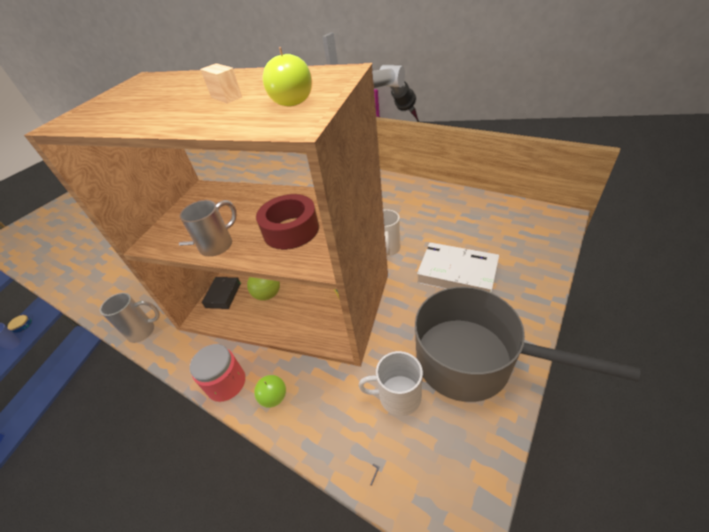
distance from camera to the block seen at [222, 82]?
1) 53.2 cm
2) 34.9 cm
1
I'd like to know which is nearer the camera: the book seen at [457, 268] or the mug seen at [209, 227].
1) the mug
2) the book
1
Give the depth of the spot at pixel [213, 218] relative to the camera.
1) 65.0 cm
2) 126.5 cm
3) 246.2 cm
1
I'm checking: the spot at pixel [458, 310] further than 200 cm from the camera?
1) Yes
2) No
2
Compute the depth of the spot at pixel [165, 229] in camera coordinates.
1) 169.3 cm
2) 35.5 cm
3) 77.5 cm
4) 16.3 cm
3
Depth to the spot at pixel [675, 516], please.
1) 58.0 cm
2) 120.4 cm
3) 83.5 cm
2
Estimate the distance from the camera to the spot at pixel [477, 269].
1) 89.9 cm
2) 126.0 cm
1
